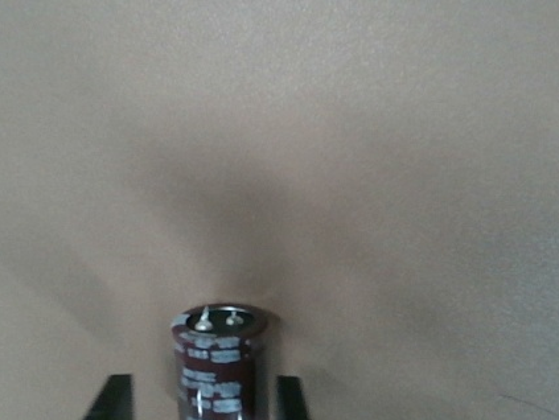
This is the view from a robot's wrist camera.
The spot at pixel (x=11, y=210) and the dark brown capacitor near (x=223, y=388) sit about 0.101 metres from each other.
From the viewpoint of this photo, the spot at pixel (x=447, y=221) is 0.160 metres away.
The spot at pixel (x=119, y=95) and the spot at pixel (x=455, y=95) are 0.103 metres apart.
As far as I can tell, the dark brown capacitor near (x=223, y=388) is 0.146 metres from the camera.
The direct distance between the spot at pixel (x=229, y=3) and the spot at pixel (x=243, y=71) works out to 0.021 metres.
Along the camera's viewing axis, the spot at pixel (x=119, y=95) is 0.164 metres out.
The distance separating the spot at pixel (x=447, y=221) and the spot at pixel (x=500, y=163) is roughly 0.022 metres.
